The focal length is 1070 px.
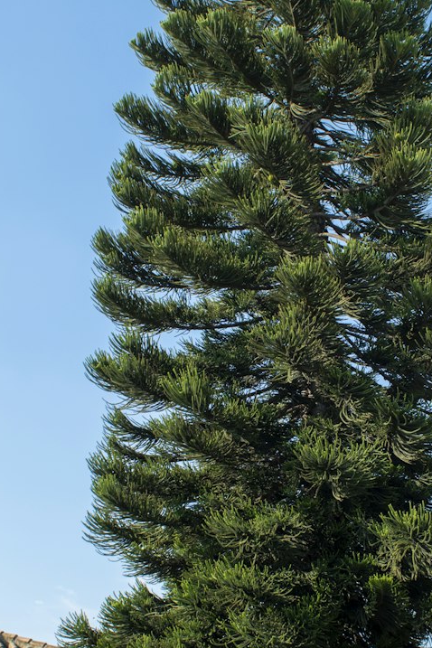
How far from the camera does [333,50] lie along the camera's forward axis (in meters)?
9.80

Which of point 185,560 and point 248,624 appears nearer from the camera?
point 248,624

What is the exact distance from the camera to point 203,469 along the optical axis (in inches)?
390

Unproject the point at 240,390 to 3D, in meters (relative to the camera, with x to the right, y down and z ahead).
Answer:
(0.24, 0.64, 10.23)

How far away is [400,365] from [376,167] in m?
1.91

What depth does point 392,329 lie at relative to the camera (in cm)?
975

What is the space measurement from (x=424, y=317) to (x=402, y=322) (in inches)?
8.9

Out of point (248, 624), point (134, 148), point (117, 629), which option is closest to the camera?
point (248, 624)

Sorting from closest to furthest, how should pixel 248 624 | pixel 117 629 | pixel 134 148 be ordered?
pixel 248 624 → pixel 117 629 → pixel 134 148

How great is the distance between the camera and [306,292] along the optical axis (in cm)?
929

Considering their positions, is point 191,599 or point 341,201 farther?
point 341,201

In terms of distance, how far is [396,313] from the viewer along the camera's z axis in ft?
31.3

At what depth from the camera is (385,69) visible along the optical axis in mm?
10182

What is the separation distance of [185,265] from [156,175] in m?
1.74

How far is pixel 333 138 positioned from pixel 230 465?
351 centimetres

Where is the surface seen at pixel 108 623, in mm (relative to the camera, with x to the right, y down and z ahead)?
(-946, 2646, 9457)

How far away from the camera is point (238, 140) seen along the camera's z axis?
415 inches

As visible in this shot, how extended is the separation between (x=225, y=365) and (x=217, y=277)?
0.84 meters

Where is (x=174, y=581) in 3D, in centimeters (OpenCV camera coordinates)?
(-37, 233, 964)

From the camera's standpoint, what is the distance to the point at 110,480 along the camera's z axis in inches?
390

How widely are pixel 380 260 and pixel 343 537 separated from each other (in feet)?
8.32

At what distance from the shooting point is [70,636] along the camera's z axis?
380 inches
